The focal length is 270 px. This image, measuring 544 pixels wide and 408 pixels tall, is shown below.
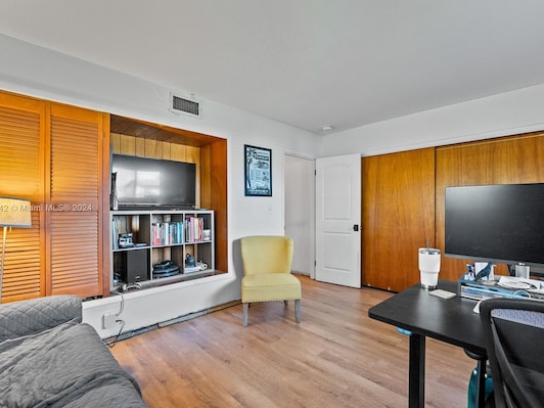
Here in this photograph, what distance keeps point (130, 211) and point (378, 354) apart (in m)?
2.61

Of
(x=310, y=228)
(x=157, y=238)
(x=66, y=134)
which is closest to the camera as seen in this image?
(x=66, y=134)

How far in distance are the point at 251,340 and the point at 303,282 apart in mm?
2030

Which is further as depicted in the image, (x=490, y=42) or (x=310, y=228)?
(x=310, y=228)

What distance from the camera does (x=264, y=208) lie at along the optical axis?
3.75 m

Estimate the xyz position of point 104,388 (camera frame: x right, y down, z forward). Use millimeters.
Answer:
(-658, 730, 1093)

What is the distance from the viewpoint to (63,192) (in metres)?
2.35

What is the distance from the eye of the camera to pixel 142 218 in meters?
3.04

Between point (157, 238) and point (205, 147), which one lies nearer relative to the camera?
point (157, 238)

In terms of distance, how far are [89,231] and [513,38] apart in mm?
3757

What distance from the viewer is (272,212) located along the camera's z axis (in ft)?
12.6

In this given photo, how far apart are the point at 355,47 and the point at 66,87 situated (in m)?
2.39

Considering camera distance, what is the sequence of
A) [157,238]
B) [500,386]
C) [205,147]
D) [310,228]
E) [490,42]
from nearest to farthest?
[500,386] → [490,42] → [157,238] → [205,147] → [310,228]

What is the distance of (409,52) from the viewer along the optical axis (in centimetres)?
214

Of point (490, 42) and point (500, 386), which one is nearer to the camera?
point (500, 386)

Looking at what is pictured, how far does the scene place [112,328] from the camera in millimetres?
2537

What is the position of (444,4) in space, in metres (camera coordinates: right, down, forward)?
(1.07, -1.23, 1.62)

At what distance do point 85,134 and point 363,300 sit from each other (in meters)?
3.52

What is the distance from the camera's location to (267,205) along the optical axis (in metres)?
3.78

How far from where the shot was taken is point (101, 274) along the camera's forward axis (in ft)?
8.24

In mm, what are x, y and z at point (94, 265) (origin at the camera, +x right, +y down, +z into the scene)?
(-1569, 549, 2483)

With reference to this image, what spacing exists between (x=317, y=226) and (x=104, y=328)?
3085 mm

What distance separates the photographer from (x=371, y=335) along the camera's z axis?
2.43 metres
